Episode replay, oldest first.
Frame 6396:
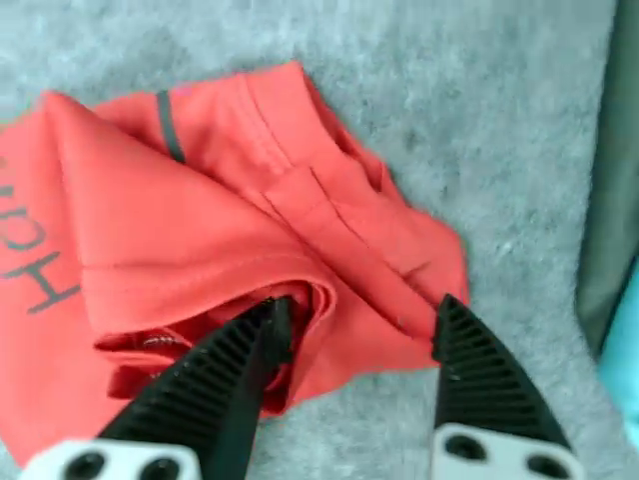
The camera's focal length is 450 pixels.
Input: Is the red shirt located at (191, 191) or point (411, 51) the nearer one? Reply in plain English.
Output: Comparing the red shirt located at (191, 191) and point (411, 51), the smaller distance from the camera belongs to the red shirt located at (191, 191).
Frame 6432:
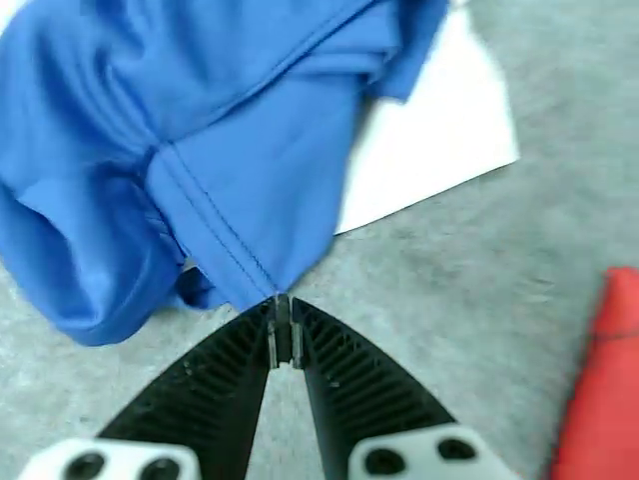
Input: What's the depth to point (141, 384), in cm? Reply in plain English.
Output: Looking through the camera, point (141, 384) is about 20.4 centimeters away.
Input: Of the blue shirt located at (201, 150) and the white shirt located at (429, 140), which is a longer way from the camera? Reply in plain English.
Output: Of the blue shirt located at (201, 150) and the white shirt located at (429, 140), the more remote from the camera is the white shirt.
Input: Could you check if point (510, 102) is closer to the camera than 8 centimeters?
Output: no
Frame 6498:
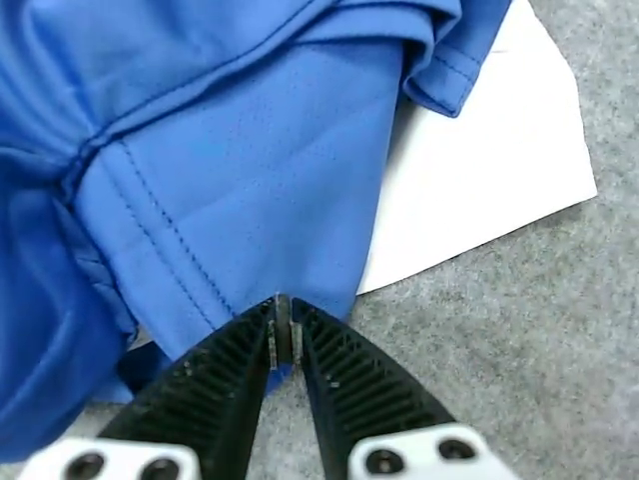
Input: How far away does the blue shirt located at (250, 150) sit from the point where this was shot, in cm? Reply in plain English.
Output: From the look of it, the blue shirt located at (250, 150) is 10.6 centimeters from the camera.
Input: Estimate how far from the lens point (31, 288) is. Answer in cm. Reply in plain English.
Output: In this image, the depth of point (31, 288) is roughly 9.4 centimeters.
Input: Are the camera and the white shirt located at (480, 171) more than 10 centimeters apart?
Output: yes
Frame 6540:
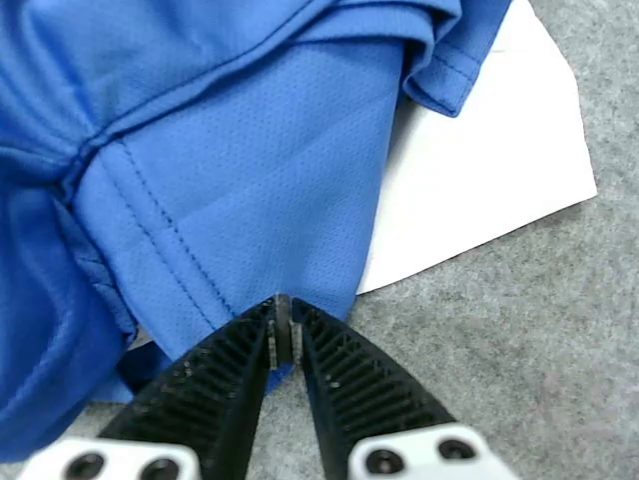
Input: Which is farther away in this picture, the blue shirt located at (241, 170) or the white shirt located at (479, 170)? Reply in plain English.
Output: Checking the blue shirt located at (241, 170) against the white shirt located at (479, 170), the farther from the camera turns out to be the white shirt.
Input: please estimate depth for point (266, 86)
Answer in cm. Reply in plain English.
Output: The estimated depth of point (266, 86) from the camera is 10.5 centimeters.
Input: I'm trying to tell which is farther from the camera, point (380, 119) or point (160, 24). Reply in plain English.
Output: From the camera's viewpoint, the farther of point (380, 119) and point (160, 24) is point (380, 119).
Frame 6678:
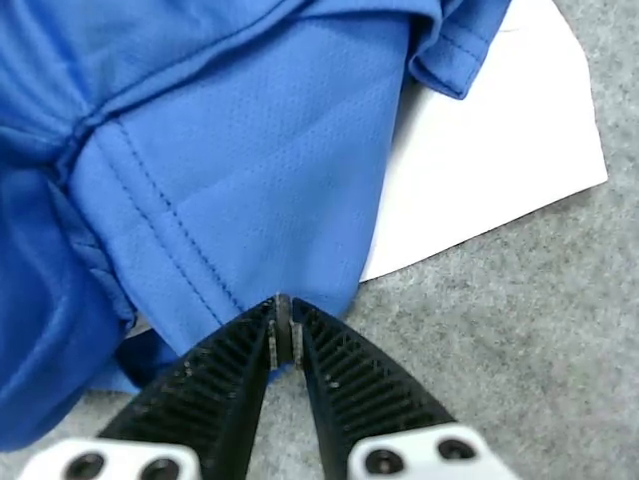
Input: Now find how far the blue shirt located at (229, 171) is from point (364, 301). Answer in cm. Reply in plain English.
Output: Point (364, 301) and the blue shirt located at (229, 171) are 6.4 centimeters apart.
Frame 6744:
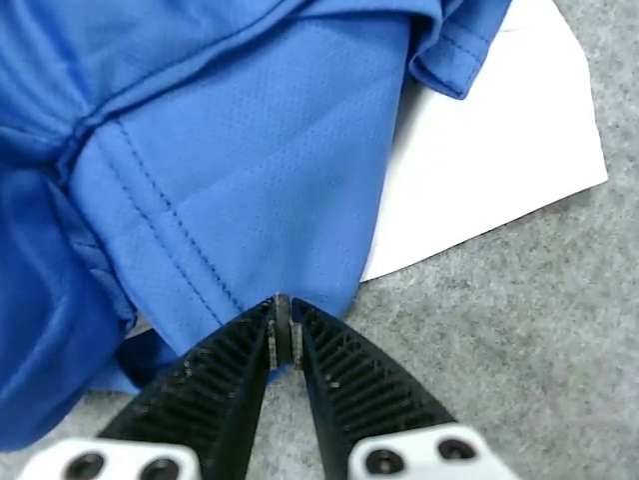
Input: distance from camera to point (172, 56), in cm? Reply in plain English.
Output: Along the camera's viewing axis, point (172, 56) is 9.4 centimeters out.
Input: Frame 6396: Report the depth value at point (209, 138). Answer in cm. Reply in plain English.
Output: The distance from the camera to point (209, 138) comes out to 15.6 centimeters.
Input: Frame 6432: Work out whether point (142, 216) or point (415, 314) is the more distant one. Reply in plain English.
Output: Of point (142, 216) and point (415, 314), the more distant from the viewpoint is point (415, 314).
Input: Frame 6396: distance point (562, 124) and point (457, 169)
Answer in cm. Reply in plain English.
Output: Between point (562, 124) and point (457, 169), the distance is 4.4 centimeters.
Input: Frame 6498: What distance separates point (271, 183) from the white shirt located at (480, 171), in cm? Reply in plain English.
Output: As the crow flies, point (271, 183) to the white shirt located at (480, 171) is 7.7 centimeters.
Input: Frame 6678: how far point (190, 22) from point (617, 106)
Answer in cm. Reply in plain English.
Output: Straight-line distance, point (190, 22) to point (617, 106): 14.3 centimeters.
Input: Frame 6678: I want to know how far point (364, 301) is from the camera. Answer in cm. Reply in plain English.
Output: The estimated depth of point (364, 301) from the camera is 14.4 centimeters.
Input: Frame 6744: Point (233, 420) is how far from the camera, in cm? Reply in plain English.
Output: Point (233, 420) has a depth from the camera of 8.4 centimeters.
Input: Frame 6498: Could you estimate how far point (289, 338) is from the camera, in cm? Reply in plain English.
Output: Point (289, 338) sits 11.9 centimeters from the camera.
